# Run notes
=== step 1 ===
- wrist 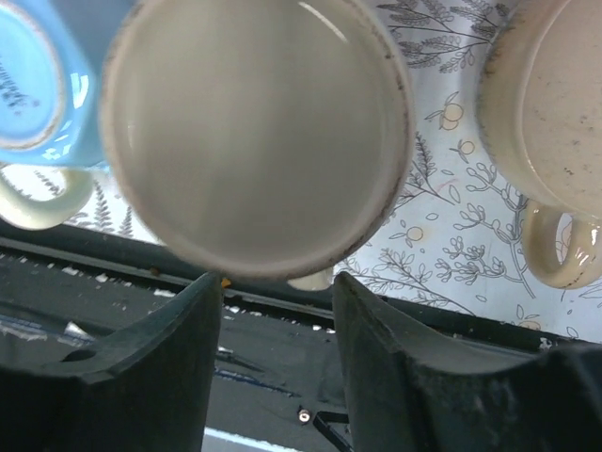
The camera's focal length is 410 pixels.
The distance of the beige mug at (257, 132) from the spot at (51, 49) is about 80 mm.
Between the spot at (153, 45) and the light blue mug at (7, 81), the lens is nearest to the spot at (153, 45).
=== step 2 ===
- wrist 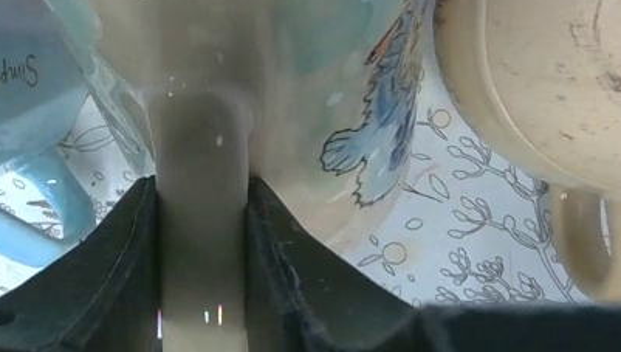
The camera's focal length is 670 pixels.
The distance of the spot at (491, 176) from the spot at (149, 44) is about 184 mm.
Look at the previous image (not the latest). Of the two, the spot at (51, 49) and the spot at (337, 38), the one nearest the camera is the spot at (337, 38).
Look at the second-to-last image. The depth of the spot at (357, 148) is 87 mm.
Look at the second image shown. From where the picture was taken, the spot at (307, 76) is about 123 mm away.
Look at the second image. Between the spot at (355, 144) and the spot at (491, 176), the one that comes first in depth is the spot at (355, 144).
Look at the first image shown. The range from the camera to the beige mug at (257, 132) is 89 mm.
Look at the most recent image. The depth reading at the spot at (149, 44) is 106 mm.
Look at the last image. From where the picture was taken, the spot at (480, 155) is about 261 mm away.
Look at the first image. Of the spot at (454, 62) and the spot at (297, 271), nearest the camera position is the spot at (297, 271).
